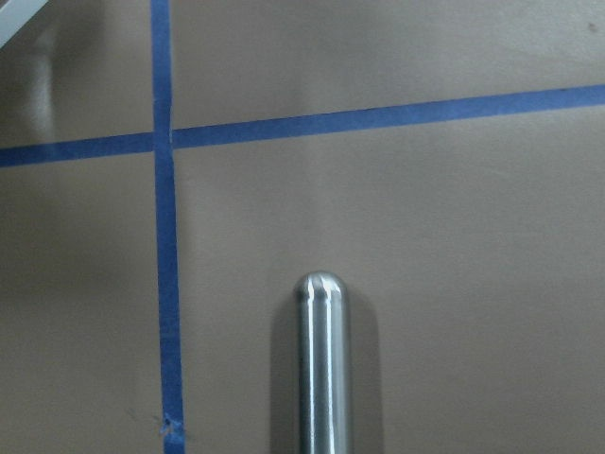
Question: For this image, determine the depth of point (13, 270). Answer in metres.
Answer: 0.213 meters

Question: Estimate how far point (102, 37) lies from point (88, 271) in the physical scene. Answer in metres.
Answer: 0.119 meters

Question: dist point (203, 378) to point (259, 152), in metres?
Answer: 0.107 meters

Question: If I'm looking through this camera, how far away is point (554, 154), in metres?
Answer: 0.196 meters

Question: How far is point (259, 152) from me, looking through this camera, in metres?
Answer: 0.209 meters

